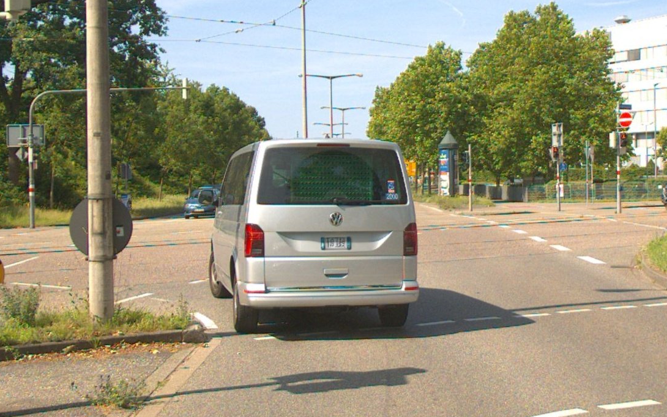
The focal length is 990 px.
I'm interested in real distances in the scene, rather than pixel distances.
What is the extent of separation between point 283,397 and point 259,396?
0.21m

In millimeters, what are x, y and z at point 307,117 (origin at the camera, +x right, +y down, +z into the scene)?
(-1188, -3986, 45566)

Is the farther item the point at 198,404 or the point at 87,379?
the point at 87,379

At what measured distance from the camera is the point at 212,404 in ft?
23.1

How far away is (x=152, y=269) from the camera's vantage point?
1894 centimetres

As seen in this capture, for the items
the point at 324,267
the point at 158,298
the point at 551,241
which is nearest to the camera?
the point at 324,267

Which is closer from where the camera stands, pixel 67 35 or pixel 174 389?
pixel 174 389

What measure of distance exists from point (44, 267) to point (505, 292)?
9.89m

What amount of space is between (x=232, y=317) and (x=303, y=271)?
250cm

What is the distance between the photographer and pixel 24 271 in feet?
62.3

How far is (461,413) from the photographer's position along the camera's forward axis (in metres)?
6.68

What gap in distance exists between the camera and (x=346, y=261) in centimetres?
954

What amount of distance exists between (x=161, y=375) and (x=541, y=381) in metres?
3.07

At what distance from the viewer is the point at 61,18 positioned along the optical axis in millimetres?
55266

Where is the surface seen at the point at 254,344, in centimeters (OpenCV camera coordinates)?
(-76, 125, 964)

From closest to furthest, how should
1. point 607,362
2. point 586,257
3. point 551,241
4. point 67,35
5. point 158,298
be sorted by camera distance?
point 607,362 < point 158,298 < point 586,257 < point 551,241 < point 67,35

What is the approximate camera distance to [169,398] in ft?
23.9

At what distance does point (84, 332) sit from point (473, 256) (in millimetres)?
11976

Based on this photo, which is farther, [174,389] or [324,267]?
[324,267]

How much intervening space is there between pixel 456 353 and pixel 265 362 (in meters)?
1.79

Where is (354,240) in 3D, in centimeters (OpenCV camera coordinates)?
(21, 30, 971)

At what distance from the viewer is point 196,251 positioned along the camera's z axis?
2299cm

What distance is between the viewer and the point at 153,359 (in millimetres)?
8928
